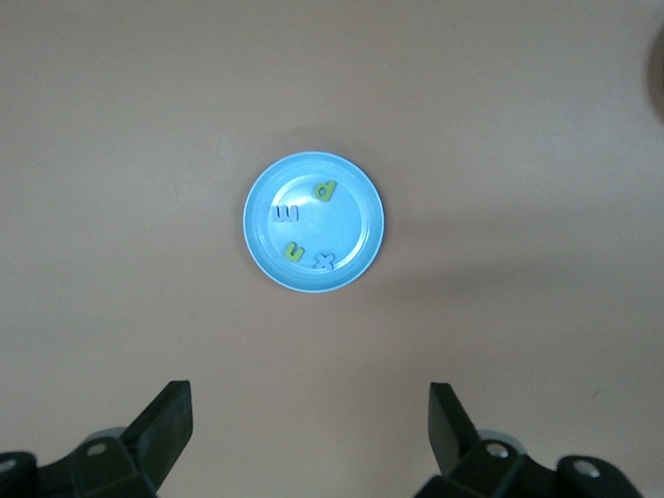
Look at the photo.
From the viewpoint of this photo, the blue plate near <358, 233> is 59.2 cm away.
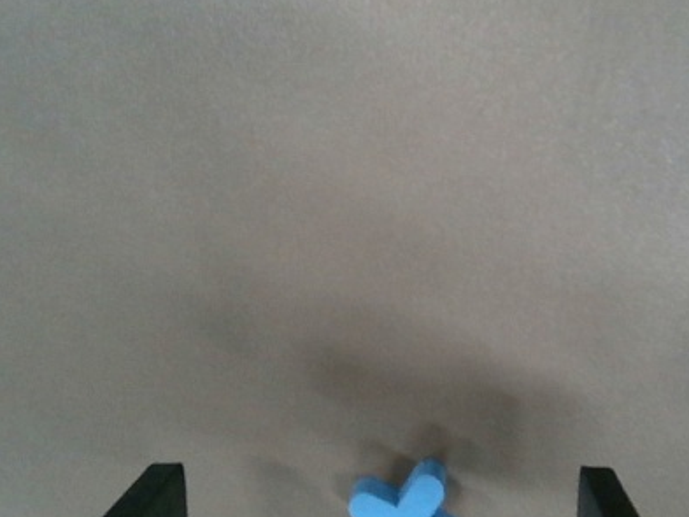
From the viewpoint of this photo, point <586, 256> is 15.3 cm away.
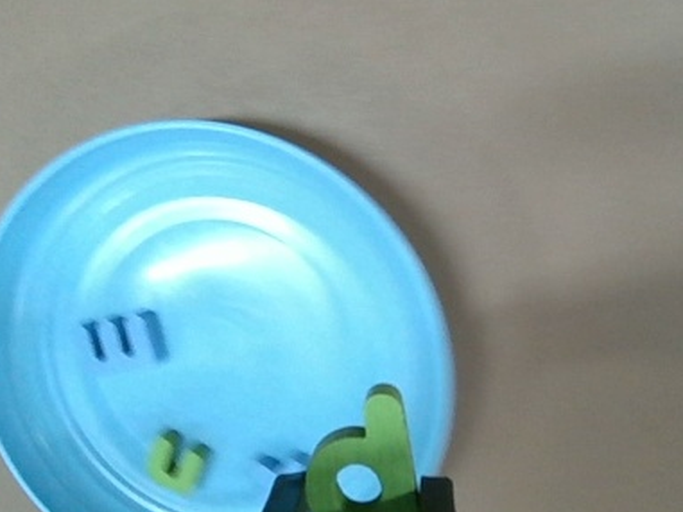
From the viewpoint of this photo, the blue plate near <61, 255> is 30.4 cm away.
